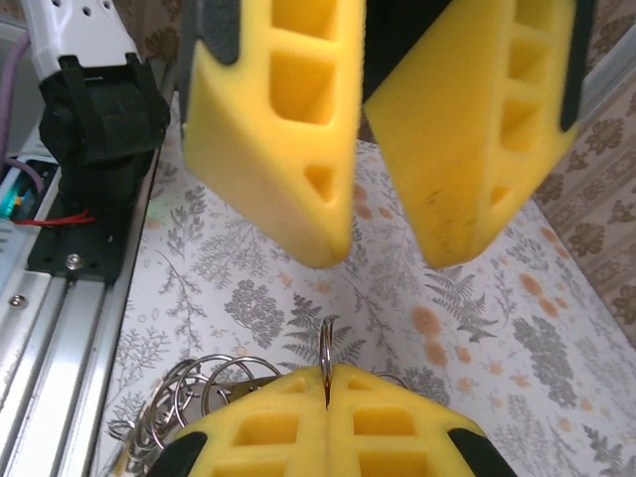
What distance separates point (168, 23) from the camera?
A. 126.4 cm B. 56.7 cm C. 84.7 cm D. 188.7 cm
B
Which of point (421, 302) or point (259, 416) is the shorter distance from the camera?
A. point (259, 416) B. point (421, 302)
A
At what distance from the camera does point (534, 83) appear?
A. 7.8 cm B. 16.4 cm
A
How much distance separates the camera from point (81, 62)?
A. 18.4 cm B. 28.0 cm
B
